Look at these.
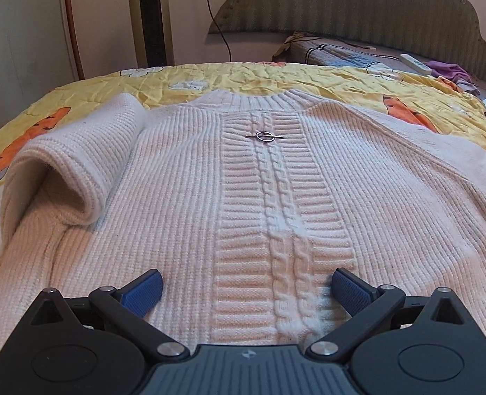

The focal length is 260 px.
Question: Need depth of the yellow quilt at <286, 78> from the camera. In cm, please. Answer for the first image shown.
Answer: roughly 42.8 cm

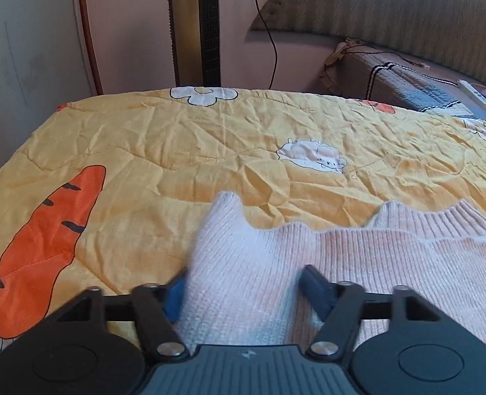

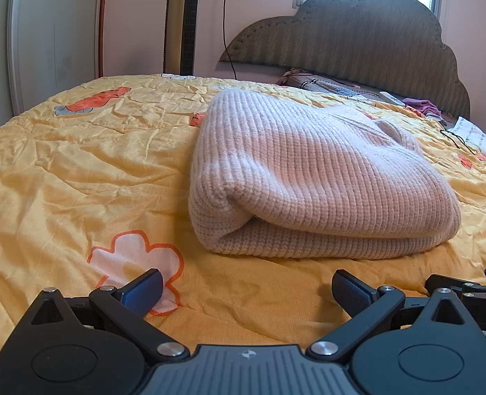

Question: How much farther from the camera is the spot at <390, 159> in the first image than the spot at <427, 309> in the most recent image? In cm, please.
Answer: 16.0 cm

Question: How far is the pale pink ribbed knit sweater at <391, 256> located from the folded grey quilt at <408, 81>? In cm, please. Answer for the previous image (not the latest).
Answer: roughly 72.8 cm

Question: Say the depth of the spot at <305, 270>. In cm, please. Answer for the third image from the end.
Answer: roughly 14.0 cm

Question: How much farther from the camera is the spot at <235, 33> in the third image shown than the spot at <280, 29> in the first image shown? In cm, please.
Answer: 18.0 cm

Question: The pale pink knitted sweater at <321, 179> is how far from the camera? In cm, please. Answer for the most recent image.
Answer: roughly 15.2 cm

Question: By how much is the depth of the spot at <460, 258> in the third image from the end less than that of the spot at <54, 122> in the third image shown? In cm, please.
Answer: 19.4 cm

